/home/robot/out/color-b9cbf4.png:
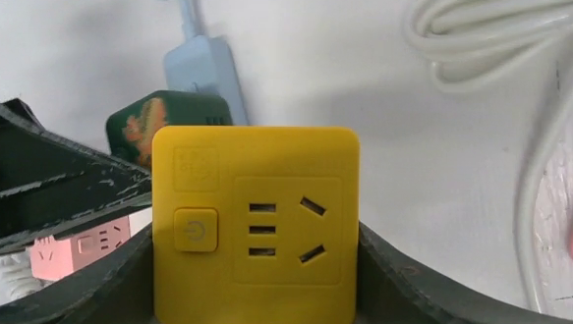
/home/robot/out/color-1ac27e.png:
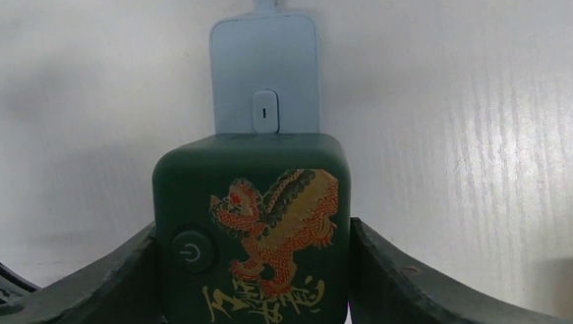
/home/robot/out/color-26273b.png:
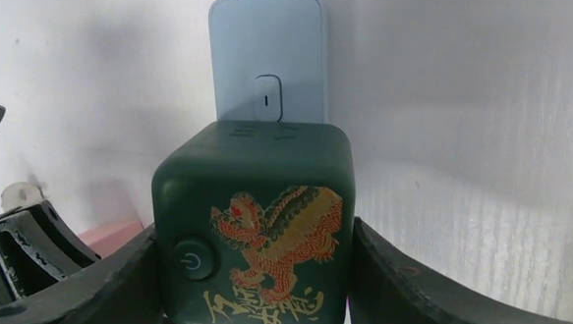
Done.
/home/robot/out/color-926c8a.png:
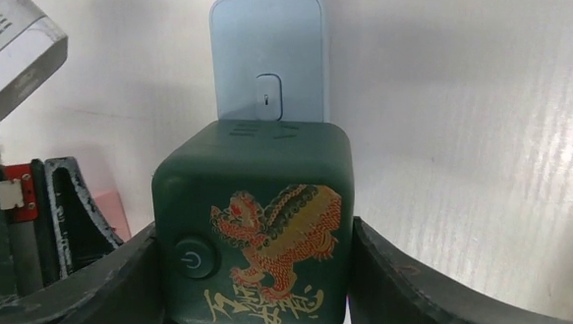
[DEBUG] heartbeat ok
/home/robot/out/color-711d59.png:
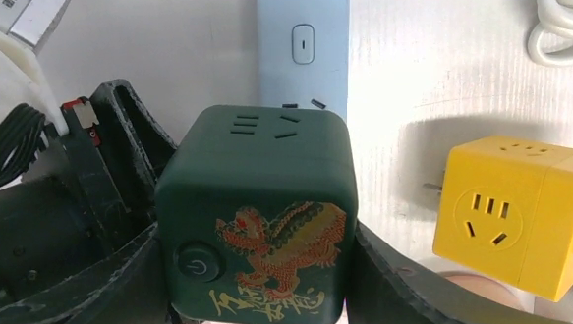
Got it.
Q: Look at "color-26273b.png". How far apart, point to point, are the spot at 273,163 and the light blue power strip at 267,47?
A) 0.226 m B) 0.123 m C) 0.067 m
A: C) 0.067 m
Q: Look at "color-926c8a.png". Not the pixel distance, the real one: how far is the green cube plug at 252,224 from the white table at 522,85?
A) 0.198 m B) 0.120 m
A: B) 0.120 m
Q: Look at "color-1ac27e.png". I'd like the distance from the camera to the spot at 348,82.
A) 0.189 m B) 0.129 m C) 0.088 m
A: A) 0.189 m
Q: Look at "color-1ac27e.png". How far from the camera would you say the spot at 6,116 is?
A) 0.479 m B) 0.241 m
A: B) 0.241 m
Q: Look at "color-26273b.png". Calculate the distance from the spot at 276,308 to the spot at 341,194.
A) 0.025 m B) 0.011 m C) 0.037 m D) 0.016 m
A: C) 0.037 m
